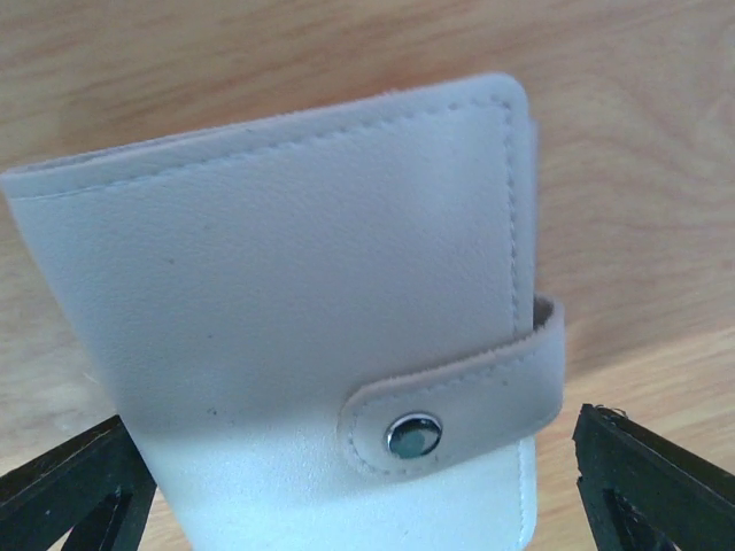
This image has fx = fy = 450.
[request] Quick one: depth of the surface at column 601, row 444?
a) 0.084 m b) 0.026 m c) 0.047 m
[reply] a
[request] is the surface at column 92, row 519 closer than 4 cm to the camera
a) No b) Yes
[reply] a
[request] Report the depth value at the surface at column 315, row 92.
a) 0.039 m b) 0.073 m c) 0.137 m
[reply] b
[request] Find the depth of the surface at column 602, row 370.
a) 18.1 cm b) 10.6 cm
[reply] b
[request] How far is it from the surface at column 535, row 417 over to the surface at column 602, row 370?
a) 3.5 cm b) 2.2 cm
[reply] a
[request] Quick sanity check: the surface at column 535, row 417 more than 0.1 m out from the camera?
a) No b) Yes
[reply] a
